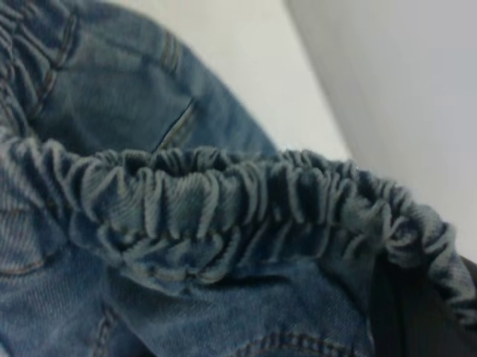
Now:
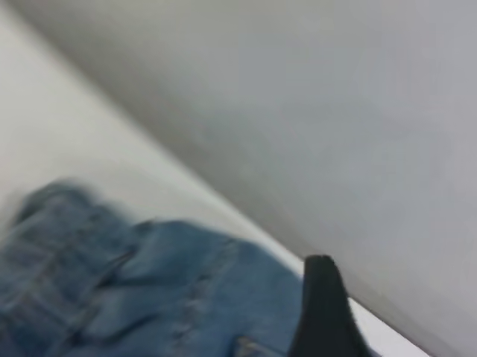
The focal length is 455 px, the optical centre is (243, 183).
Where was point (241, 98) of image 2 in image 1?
out of view
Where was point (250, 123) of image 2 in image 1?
out of view
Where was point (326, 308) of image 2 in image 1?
on the gripper
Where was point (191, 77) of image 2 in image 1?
out of view
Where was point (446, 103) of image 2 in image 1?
out of view
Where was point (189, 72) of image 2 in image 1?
out of view
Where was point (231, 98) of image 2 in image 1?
out of view
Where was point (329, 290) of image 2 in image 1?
on the gripper
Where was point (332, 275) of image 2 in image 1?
on the gripper
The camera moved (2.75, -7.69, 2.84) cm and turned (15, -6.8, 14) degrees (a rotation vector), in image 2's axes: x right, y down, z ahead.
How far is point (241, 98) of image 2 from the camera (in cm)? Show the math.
Same point in image 1: out of view, so can't triangulate
Depth ≈ 32.3 cm
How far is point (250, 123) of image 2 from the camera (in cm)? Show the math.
Same point in image 1: out of view, so can't triangulate
Depth ≈ 33.2 cm
